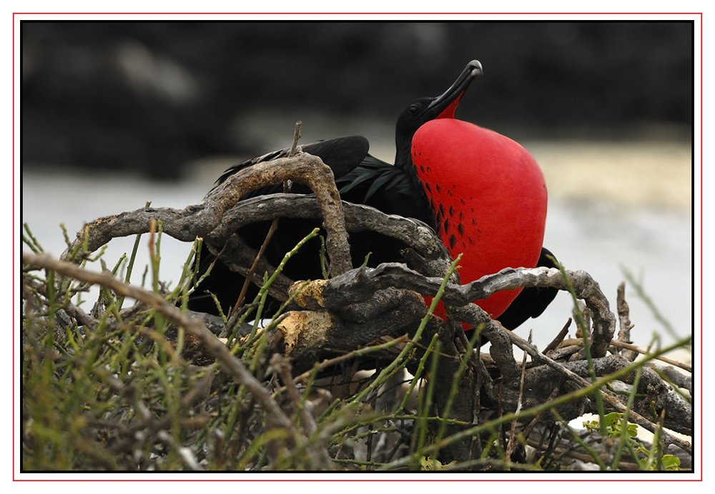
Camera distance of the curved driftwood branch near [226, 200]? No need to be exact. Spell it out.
one hundred thirty-two centimetres
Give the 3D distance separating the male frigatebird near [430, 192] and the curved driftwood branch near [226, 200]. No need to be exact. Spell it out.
twenty-nine centimetres
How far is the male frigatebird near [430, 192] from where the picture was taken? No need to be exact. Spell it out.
one hundred thirty-eight centimetres
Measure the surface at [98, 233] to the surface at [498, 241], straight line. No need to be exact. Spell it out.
fifty-five centimetres
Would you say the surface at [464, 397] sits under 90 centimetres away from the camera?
no
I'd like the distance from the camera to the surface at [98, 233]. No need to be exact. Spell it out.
one hundred thirty centimetres
